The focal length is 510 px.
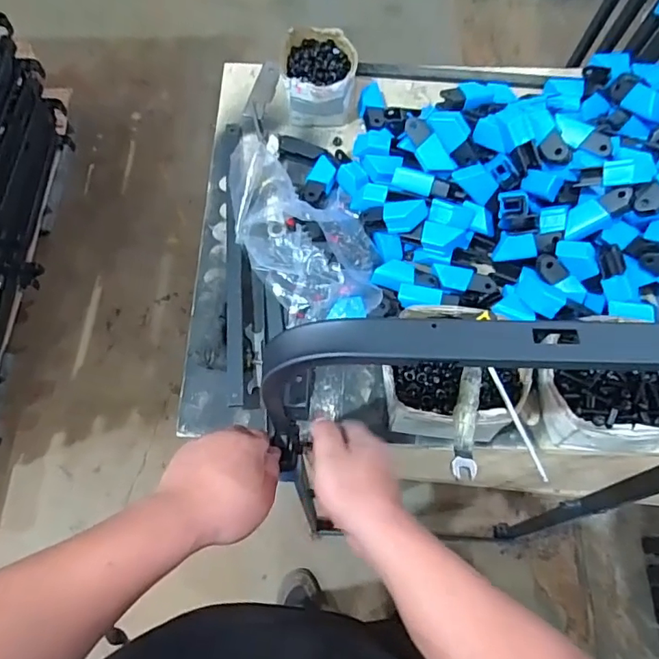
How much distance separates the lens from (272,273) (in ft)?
2.241

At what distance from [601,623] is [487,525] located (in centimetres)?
33.9

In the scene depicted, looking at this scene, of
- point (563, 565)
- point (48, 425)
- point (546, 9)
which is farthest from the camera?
point (546, 9)

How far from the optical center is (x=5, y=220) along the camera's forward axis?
1299 millimetres

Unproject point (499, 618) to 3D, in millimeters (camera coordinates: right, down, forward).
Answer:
(111, 190, 333)

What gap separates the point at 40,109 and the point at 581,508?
1.684 meters

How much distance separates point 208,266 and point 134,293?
3.137ft

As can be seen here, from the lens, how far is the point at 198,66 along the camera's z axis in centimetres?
201.0

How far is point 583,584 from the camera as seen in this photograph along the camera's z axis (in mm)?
1248

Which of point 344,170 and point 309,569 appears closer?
point 344,170

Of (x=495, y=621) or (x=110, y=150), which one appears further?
(x=110, y=150)

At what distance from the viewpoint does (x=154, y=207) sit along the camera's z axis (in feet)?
5.321

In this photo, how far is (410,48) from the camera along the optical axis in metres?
2.255

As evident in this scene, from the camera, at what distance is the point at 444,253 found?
69.1 centimetres

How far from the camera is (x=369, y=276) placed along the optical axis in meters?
0.695

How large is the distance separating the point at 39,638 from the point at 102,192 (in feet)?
5.538

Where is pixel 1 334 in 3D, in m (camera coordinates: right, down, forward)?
(-0.883, 0.013, 1.338)

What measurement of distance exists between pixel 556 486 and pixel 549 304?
30.50 inches

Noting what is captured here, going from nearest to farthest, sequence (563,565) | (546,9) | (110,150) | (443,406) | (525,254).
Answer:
(443,406) → (525,254) → (563,565) → (110,150) → (546,9)

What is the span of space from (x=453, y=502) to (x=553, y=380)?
2.758 ft

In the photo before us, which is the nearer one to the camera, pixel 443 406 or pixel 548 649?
pixel 548 649

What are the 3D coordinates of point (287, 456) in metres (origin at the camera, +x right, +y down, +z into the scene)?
(-0.041, 0.124, 0.491)

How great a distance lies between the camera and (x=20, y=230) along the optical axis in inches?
54.25
